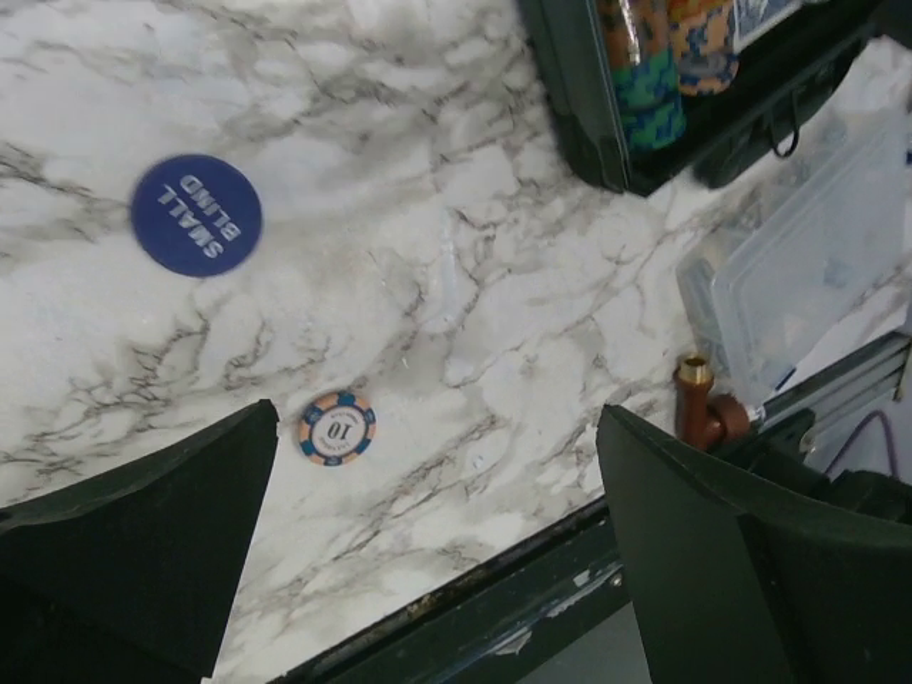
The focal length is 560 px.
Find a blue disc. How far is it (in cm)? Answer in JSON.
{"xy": [194, 207], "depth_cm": 21.5}
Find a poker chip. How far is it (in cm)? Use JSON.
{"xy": [337, 421], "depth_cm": 28.0}
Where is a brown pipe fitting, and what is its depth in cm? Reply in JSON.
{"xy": [714, 421], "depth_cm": 44.4}
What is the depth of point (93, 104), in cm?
19.0
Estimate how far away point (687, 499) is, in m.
0.091
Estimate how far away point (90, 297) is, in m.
0.210
